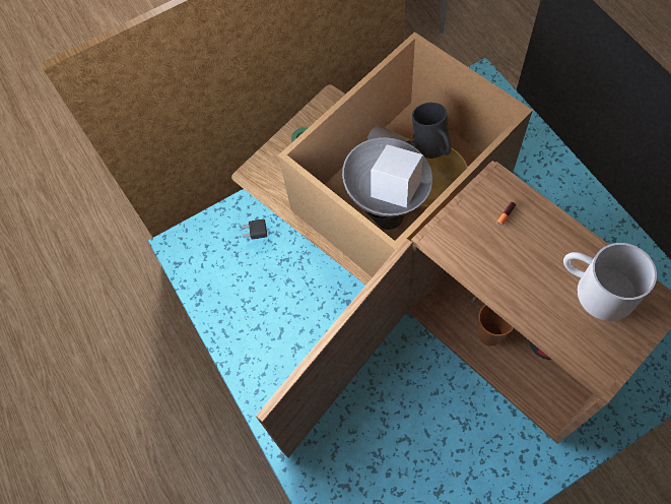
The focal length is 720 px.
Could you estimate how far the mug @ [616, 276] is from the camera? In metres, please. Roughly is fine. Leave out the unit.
1.1

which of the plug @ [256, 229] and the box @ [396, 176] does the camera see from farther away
plug

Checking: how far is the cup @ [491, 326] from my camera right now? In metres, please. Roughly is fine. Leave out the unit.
1.4

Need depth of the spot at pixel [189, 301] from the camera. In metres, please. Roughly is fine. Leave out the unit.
1.5

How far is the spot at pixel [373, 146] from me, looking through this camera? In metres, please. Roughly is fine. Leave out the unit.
1.4

